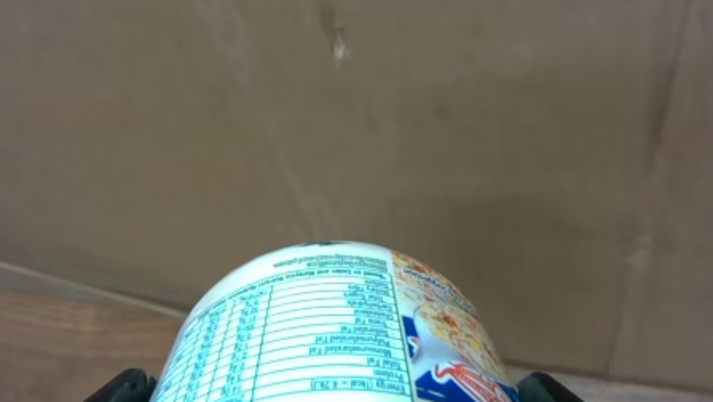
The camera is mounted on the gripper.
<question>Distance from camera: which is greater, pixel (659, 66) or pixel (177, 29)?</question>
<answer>pixel (177, 29)</answer>
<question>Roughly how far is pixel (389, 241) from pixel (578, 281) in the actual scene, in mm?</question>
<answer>86</answer>
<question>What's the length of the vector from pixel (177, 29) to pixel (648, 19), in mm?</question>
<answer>148</answer>
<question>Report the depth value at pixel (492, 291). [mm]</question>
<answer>256</answer>
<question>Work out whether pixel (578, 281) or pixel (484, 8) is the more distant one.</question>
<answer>pixel (578, 281)</answer>
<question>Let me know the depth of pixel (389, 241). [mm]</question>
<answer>249</answer>
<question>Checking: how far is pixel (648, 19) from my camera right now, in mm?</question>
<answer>135</answer>
